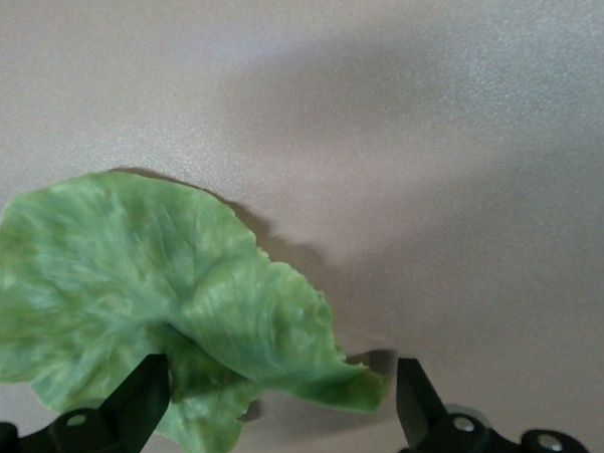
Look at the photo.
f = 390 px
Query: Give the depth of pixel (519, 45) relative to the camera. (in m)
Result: Around 0.126 meters
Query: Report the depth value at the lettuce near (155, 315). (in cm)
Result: Around 14.6 centimeters
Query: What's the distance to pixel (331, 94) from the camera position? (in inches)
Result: Around 5.2 inches
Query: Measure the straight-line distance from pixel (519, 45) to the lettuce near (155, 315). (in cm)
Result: Around 15.8 centimeters
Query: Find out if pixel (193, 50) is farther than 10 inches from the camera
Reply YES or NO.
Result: NO
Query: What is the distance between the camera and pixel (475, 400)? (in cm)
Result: Around 15.5 centimeters
